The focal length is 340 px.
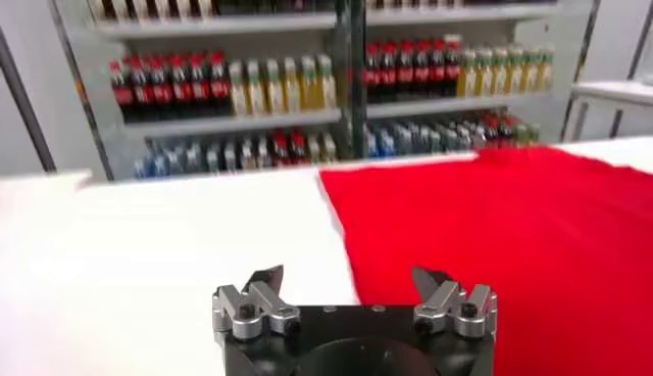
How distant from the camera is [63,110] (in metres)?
1.866

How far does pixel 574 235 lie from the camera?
1.218 ft

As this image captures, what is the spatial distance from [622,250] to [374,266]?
0.262 m

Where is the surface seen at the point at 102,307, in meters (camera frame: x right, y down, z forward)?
(-0.203, 0.102, 0.301)

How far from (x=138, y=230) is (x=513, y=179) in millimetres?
508

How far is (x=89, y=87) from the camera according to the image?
1195 millimetres

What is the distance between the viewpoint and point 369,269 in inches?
13.08

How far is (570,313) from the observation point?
28.0 cm

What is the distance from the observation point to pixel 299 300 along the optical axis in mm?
304

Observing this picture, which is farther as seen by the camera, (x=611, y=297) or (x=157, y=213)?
(x=157, y=213)

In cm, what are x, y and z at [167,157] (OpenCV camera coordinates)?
(-59.1, -13.2, 124.7)

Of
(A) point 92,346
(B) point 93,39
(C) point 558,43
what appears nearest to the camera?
(A) point 92,346

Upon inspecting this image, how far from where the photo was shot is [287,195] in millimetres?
460

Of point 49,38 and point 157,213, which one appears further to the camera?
point 49,38

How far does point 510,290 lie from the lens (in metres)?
0.302

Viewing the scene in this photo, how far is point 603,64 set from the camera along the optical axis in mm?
2151

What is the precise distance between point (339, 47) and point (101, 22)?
80.8 centimetres

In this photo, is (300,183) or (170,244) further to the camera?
(300,183)

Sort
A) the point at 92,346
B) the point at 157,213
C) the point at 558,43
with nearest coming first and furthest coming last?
the point at 92,346 < the point at 157,213 < the point at 558,43

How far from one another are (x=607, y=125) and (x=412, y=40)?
1980mm

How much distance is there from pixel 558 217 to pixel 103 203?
583 mm

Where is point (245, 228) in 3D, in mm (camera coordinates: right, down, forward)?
(-96, 41, 399)

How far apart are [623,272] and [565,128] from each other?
4.610 feet
